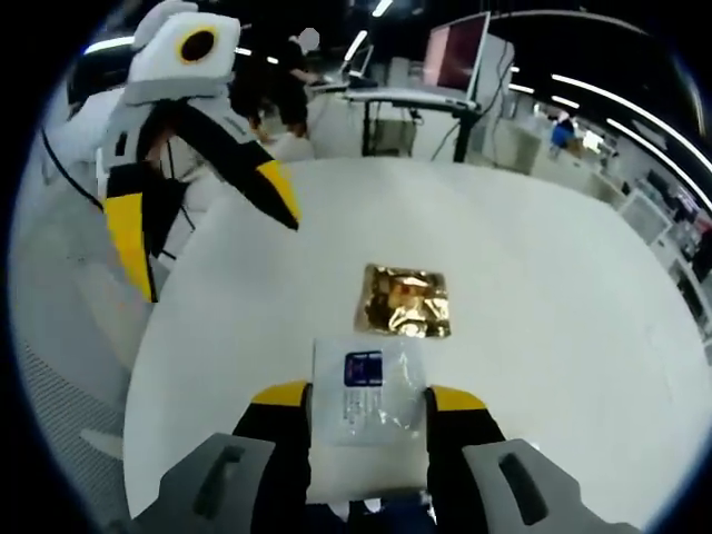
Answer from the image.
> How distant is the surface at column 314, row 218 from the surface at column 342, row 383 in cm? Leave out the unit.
17.7
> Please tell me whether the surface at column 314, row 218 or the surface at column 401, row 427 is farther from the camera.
surface at column 314, row 218
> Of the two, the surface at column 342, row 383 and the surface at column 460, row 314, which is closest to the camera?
surface at column 342, row 383
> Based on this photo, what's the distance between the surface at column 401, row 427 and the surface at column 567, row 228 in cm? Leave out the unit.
39.9
